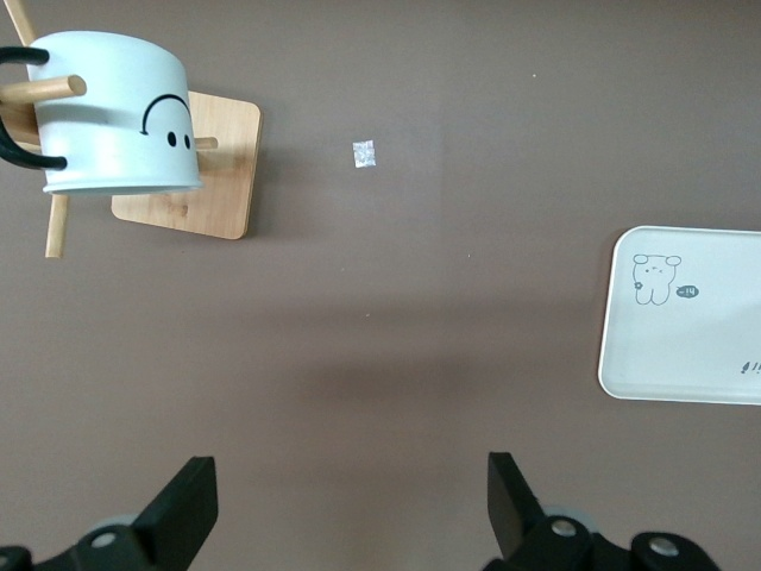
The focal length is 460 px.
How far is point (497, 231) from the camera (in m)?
0.559
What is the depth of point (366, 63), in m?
0.529
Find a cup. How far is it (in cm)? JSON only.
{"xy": [114, 139], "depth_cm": 26.9}
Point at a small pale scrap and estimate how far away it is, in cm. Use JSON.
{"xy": [363, 149], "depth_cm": 54.5}
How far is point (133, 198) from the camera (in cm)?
54.8
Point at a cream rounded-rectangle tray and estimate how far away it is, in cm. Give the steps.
Pixel: (683, 314)
Edges: (678, 399), (687, 228)
Size in pixels = sqrt((687 - 678)**2 + (399 - 228)**2) = 171 px
Physical size ~ 21.8 cm
Distance = focal length * physical size / size in pixels = 460 * 21.8 / 171 = 58.6 cm
